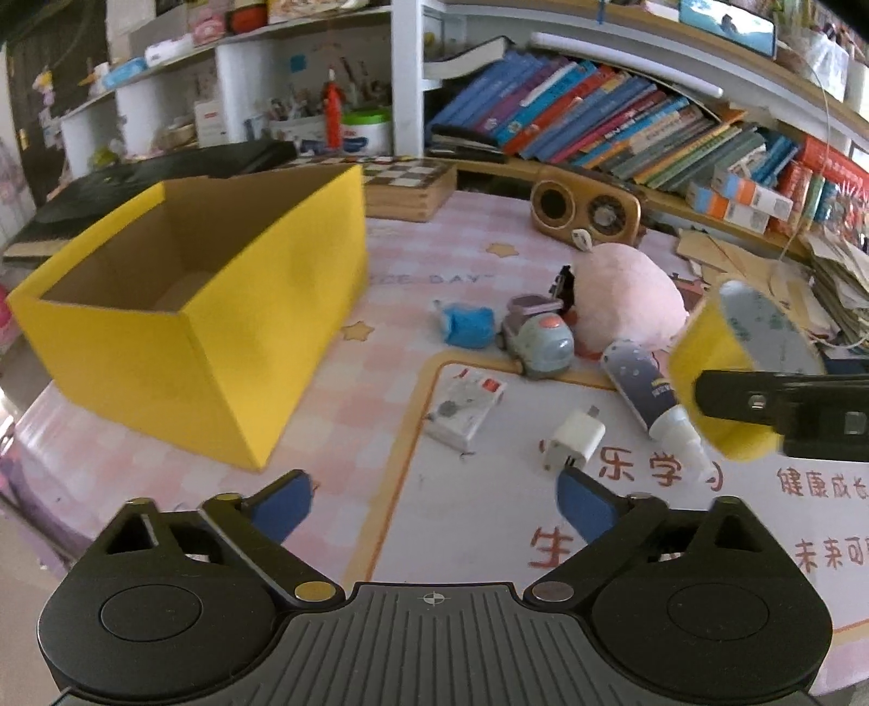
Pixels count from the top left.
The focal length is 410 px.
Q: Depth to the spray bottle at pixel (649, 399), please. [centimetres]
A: About 24.0 centimetres
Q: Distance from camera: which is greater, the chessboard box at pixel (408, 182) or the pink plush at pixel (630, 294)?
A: The chessboard box
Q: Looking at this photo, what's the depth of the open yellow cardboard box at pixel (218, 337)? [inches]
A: About 6.8 inches
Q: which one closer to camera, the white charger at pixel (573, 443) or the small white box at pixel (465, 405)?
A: The white charger
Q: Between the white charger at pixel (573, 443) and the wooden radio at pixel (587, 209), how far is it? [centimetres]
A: About 30.5 centimetres
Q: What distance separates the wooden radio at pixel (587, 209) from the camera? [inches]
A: About 15.9 inches
